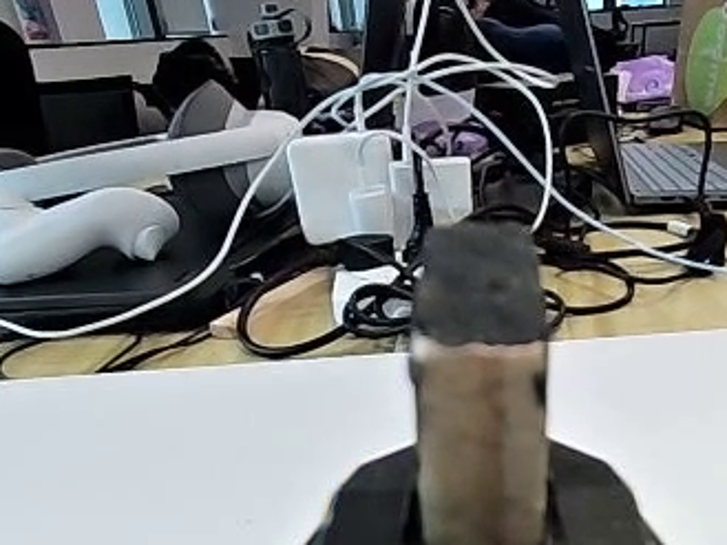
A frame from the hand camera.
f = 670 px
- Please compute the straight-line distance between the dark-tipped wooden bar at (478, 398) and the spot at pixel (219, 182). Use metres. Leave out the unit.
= 0.590
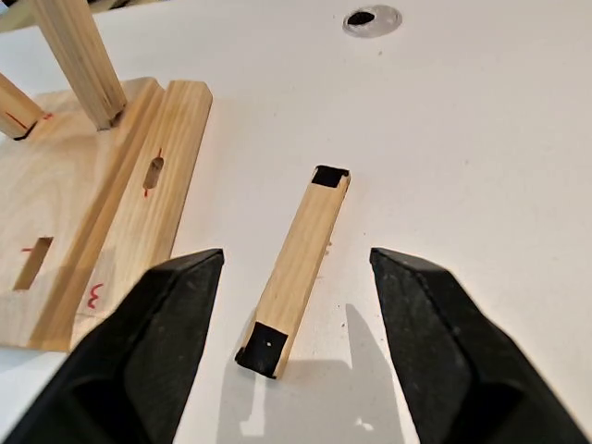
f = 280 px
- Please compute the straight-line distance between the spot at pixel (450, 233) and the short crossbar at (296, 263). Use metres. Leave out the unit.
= 0.092
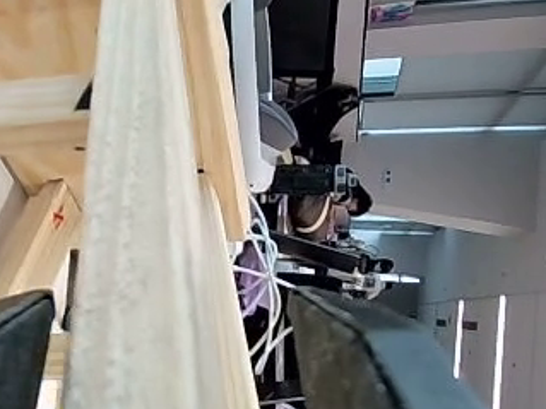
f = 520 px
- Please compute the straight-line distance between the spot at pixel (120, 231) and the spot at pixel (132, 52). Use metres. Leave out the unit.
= 0.062
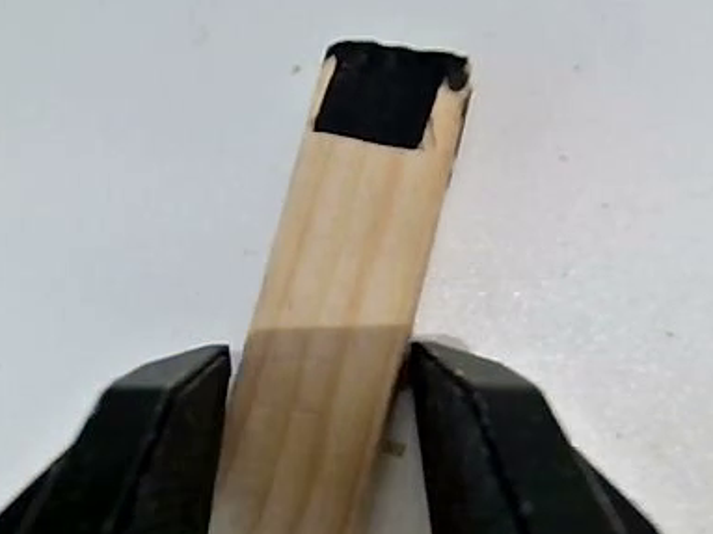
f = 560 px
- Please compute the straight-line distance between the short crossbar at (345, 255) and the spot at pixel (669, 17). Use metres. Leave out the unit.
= 0.069
